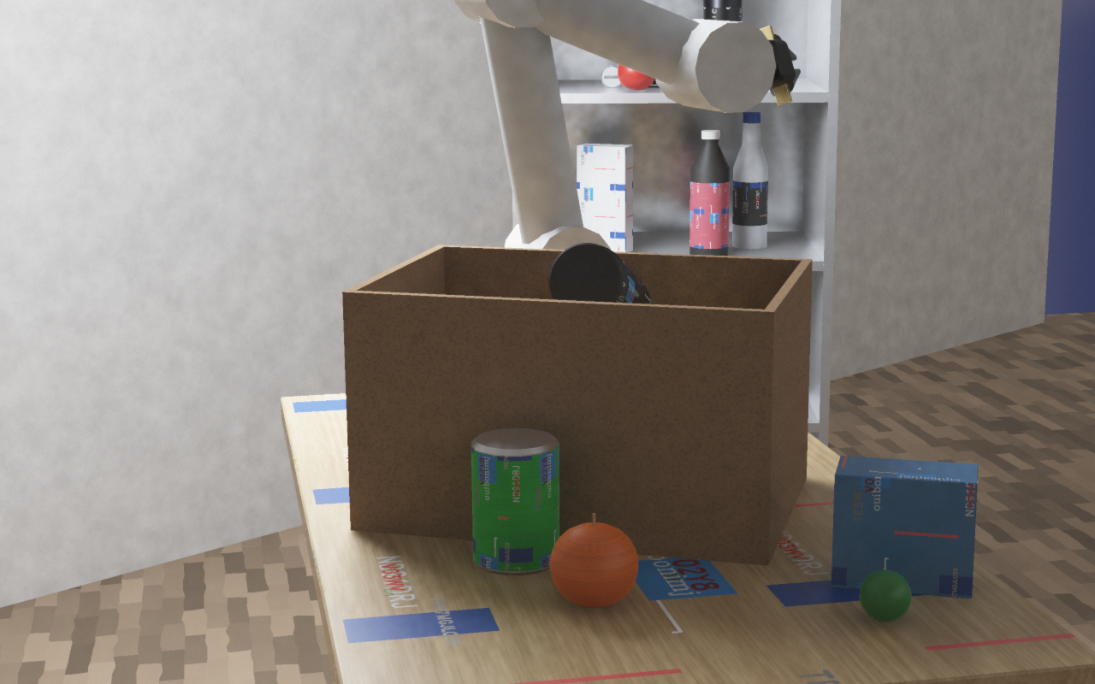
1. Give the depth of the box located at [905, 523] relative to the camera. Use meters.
1.39 meters
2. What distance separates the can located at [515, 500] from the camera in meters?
1.43 meters
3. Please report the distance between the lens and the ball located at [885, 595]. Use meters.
1.32 meters
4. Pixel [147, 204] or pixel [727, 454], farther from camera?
pixel [147, 204]
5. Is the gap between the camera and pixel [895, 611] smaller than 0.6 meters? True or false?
false
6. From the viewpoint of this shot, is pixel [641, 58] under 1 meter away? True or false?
false
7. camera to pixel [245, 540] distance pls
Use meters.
4.08 meters
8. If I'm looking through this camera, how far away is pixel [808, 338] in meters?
1.67 meters
